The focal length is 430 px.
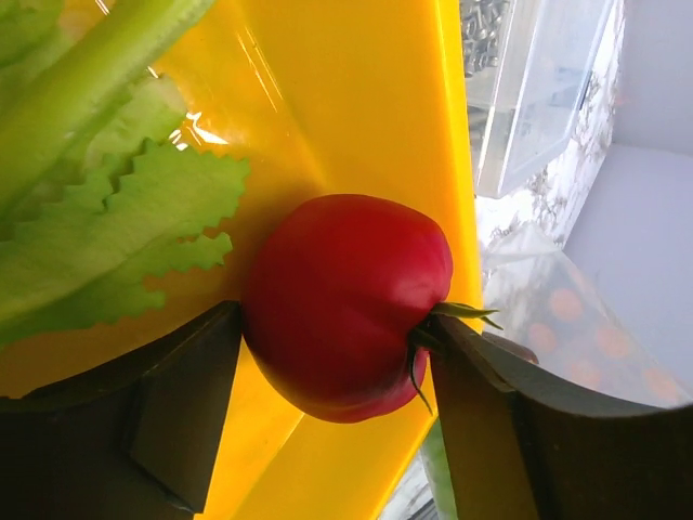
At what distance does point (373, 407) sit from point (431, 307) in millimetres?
34

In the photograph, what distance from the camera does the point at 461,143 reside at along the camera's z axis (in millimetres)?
127

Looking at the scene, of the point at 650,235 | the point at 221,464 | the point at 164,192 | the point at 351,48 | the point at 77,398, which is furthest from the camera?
the point at 650,235

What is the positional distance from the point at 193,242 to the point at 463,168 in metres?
0.086

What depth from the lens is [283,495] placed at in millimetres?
213

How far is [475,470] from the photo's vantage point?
0.084 metres

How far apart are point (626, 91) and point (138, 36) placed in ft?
2.615

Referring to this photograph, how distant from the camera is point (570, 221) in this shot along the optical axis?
0.761 m

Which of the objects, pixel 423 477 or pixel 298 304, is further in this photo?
pixel 423 477

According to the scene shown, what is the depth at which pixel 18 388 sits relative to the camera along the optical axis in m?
0.108

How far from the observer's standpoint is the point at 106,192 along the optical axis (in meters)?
0.083

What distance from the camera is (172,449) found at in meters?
0.089

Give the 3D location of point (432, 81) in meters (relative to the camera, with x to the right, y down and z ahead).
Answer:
(0.021, -0.047, 0.107)

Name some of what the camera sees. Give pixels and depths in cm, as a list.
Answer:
- tomato [347,304]: 11.4 cm
- leek [88,91]: 7.1 cm

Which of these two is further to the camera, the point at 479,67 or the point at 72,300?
the point at 479,67

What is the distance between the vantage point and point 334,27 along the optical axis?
0.361 feet

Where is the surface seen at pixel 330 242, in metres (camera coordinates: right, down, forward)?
(-0.005, -0.007, 0.120)

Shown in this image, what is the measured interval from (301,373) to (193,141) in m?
0.074
